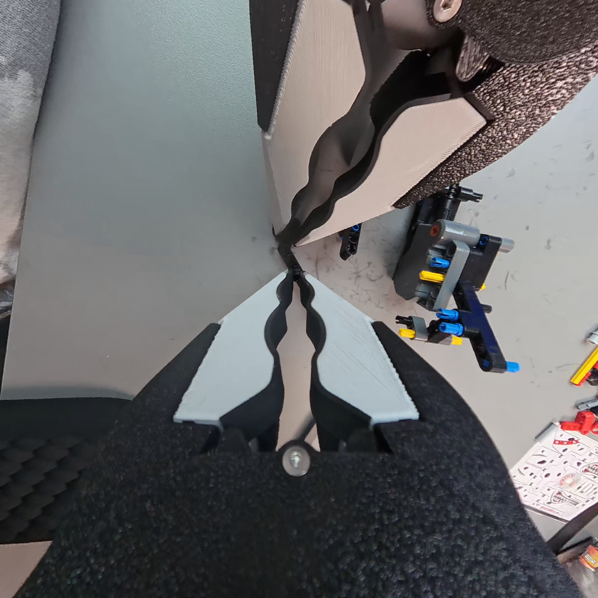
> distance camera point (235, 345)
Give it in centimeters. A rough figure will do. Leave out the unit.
9
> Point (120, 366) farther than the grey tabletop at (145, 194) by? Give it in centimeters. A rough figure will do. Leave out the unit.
3
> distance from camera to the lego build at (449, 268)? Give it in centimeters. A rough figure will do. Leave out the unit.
14
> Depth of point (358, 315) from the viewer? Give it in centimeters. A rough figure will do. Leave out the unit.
10
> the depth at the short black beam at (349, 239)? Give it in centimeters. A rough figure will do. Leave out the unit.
14
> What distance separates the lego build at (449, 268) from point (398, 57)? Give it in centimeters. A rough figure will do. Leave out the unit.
12
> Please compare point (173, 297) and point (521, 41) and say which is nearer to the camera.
point (521, 41)
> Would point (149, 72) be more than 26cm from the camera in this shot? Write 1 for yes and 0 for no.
0
